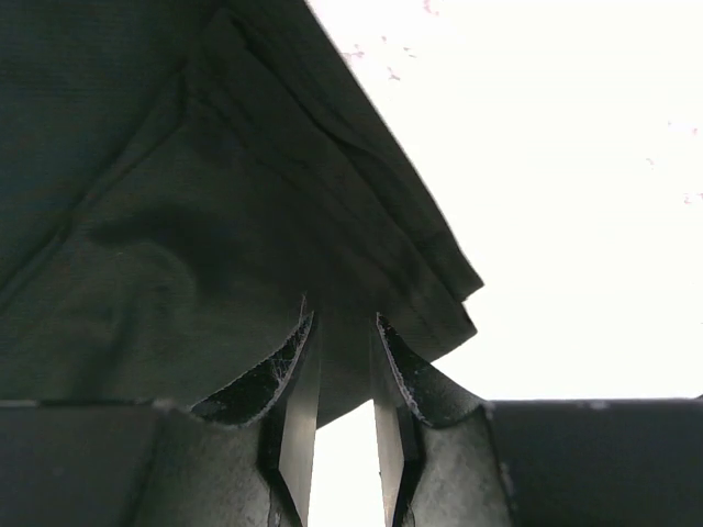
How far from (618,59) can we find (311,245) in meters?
0.119

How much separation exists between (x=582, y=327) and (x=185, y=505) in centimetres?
18.7

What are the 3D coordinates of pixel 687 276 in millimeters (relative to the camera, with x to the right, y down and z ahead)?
(147, 5, 185)

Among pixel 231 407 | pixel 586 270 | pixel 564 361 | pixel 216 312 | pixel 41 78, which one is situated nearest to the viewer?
pixel 231 407

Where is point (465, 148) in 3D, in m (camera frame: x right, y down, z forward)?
(0.039, -0.039, 0.144)

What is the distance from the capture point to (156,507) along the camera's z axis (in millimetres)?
37

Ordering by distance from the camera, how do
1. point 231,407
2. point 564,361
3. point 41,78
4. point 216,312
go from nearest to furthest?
point 231,407 < point 41,78 < point 216,312 < point 564,361

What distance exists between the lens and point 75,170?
124 millimetres

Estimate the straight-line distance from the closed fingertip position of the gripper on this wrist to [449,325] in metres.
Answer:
0.047

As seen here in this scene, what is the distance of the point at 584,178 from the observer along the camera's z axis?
0.156 meters

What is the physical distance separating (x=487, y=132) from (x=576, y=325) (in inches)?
3.89

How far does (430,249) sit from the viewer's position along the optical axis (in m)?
0.155

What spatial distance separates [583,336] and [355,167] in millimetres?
131

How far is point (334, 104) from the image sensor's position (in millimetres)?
131

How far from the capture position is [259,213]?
137mm

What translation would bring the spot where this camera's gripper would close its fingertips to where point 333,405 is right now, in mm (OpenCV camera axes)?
(-5, 36, 25)

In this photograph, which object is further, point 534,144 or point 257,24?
point 534,144

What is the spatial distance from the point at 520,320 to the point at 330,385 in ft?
0.275

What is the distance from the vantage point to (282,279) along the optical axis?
0.483 ft

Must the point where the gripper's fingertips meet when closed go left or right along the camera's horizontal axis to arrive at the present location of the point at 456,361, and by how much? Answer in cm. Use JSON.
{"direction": "right", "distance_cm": 4.8}

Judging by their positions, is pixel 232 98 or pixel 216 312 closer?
pixel 232 98

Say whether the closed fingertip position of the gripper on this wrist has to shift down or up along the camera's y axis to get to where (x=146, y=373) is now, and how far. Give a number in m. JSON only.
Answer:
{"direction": "down", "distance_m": 0.018}

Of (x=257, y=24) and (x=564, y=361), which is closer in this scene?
(x=257, y=24)

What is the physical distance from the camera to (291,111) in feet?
0.418

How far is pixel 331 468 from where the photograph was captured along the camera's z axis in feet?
0.653

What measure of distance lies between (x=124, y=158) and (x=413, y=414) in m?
0.109

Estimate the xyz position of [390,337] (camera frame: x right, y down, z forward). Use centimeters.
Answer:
(1.1, 2.0, 11.9)
